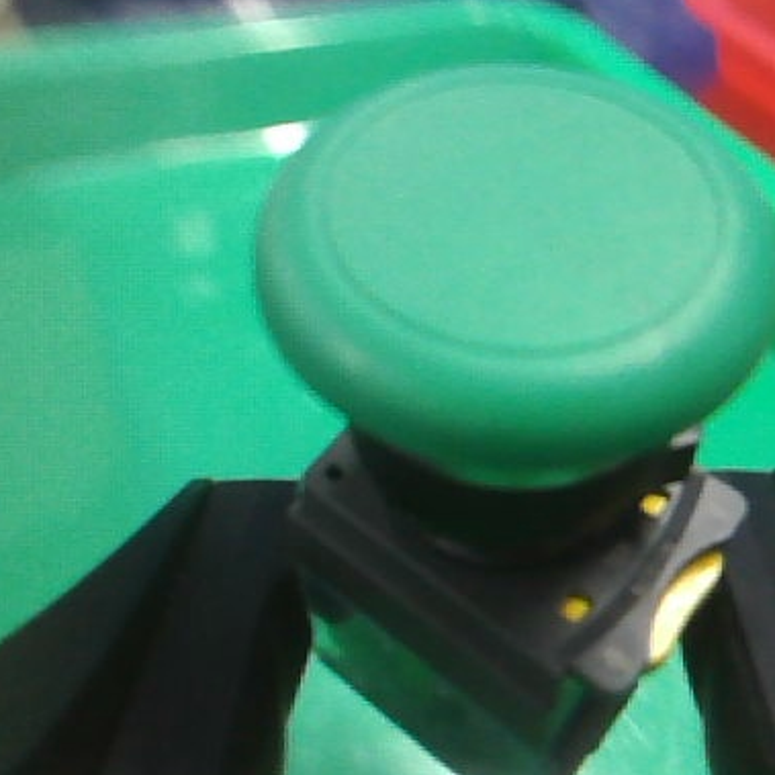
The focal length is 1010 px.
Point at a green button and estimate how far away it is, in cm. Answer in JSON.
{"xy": [520, 262], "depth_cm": 7.5}
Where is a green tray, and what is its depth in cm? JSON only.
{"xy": [70, 358], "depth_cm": 21.8}
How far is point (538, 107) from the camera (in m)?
0.089
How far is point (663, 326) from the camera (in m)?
0.071
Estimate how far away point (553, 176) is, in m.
0.082
